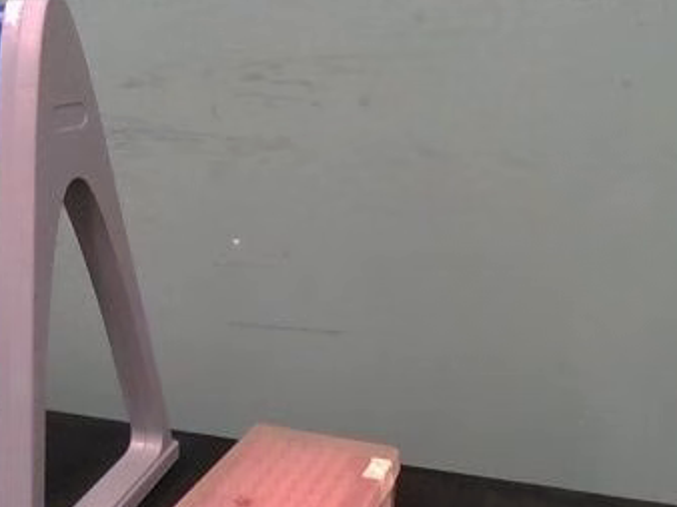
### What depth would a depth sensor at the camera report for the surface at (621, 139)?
Depth: 67.3 centimetres.

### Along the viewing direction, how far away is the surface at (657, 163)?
Its depth is about 67.1 centimetres.

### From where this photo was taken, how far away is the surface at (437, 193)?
Close to 72.3 centimetres.

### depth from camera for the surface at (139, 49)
The depth is 76.5 centimetres.

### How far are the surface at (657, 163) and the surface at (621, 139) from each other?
Somewhere around 3.5 centimetres.

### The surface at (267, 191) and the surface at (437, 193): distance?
Roughly 16.3 centimetres.

